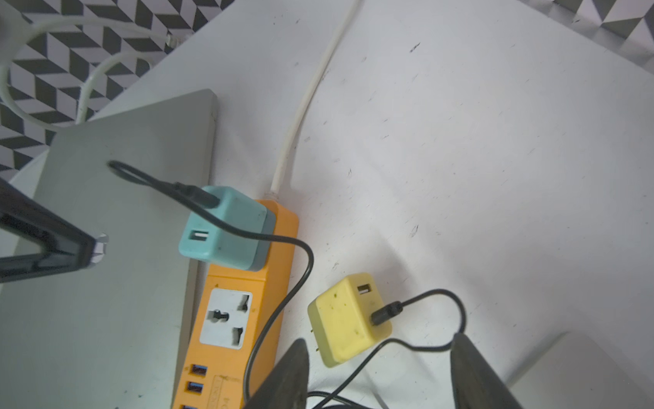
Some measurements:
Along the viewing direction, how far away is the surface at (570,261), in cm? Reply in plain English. Measured from the camera, the surface at (570,261) is 15.7 cm away.
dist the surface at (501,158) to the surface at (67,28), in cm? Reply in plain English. The distance from the surface at (501,158) to the surface at (67,28) is 50.0 cm.
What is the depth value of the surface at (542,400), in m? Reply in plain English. The depth of the surface at (542,400) is 0.135 m.
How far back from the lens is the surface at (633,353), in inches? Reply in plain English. The camera sees the surface at (633,353) at a depth of 5.3 in.
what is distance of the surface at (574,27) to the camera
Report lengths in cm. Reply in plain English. Along the camera's viewing axis, the surface at (574,27) is 20.7 cm out.
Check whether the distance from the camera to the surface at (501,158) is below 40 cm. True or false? true
